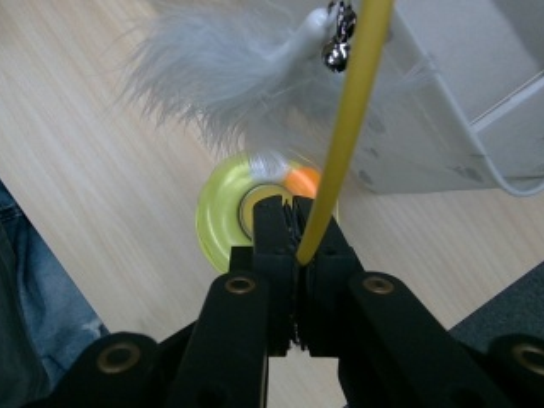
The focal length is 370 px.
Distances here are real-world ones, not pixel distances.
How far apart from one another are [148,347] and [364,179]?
1.115 feet

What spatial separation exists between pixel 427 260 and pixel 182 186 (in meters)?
0.268

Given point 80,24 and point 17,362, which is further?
point 17,362

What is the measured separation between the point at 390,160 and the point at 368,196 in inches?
3.98

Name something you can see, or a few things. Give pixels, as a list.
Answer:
- small bell [337,51]
- thin yellow wand [349,111]

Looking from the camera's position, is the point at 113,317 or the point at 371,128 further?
the point at 113,317

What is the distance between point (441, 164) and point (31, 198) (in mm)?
380

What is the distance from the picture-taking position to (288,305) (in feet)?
0.277

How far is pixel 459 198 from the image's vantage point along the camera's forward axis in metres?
0.398

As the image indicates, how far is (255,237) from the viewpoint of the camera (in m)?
0.092

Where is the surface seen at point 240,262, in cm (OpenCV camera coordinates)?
(-0.8, 1.5, 9.3)

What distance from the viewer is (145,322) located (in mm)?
377

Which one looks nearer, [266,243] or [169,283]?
[266,243]

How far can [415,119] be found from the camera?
226 mm

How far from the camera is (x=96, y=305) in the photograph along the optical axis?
1.226 ft

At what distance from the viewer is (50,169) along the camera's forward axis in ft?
1.216

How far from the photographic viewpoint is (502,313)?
1052 millimetres

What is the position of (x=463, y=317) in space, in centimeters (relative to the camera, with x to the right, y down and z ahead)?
(20.1, 11.9, 39.8)
